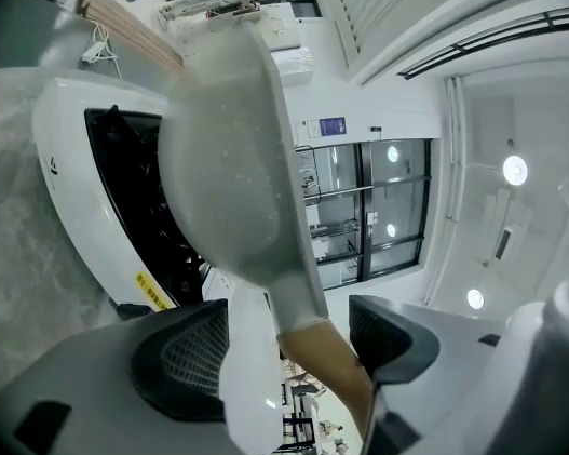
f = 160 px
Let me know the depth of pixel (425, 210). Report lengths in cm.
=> 301.8 centimeters
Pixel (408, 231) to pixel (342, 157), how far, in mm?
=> 2434 millimeters
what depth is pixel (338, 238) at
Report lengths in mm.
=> 3216 millimeters
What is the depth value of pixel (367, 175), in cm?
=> 264.4 centimeters
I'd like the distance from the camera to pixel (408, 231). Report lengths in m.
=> 3.258 meters
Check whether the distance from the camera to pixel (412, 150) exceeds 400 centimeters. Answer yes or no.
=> No
